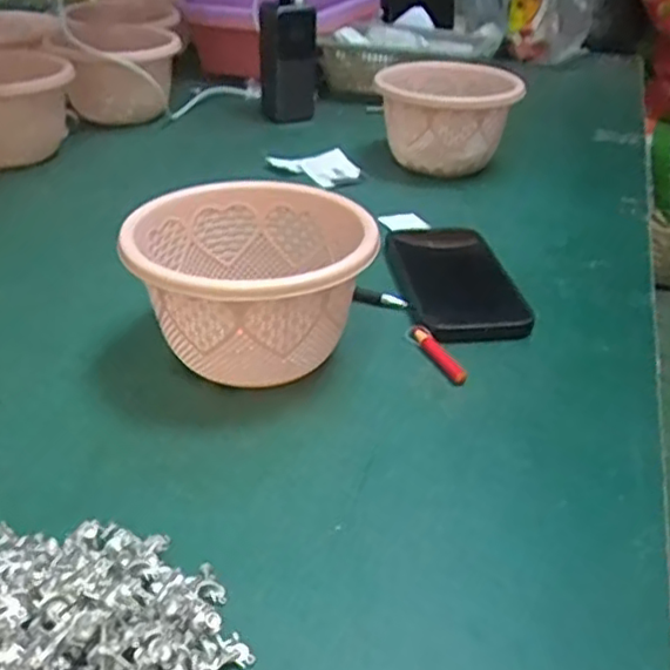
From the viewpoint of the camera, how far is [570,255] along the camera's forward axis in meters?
0.609

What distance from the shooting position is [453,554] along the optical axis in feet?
1.139

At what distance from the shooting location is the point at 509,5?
1.010m

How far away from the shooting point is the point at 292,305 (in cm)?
40.0

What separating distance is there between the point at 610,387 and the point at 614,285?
13.1cm

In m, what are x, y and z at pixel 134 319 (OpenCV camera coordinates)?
(-0.133, -0.010, 0.499)

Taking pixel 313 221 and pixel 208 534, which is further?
pixel 313 221

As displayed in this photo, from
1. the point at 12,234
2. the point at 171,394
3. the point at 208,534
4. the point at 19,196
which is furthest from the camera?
the point at 19,196

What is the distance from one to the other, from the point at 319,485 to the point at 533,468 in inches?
4.65

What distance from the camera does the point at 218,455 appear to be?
1.305 feet

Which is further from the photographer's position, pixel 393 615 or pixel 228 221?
pixel 228 221

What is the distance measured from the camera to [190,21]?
943mm

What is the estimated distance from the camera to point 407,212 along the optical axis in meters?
0.657

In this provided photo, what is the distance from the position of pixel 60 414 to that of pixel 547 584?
277mm

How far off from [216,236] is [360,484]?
0.203 meters

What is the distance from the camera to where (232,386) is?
1.465ft

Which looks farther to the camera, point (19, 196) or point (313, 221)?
point (19, 196)

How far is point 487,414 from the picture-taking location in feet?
1.426

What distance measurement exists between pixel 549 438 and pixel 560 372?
6.4 centimetres

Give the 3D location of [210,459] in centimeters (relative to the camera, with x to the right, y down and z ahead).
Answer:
(-6.6, 6.6, 39.5)

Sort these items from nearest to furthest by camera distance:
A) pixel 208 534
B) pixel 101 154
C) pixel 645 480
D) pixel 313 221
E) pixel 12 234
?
1. pixel 208 534
2. pixel 645 480
3. pixel 313 221
4. pixel 12 234
5. pixel 101 154

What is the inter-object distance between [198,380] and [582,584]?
240 mm

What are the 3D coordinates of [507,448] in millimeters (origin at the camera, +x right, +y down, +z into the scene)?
(96, 63, 411)
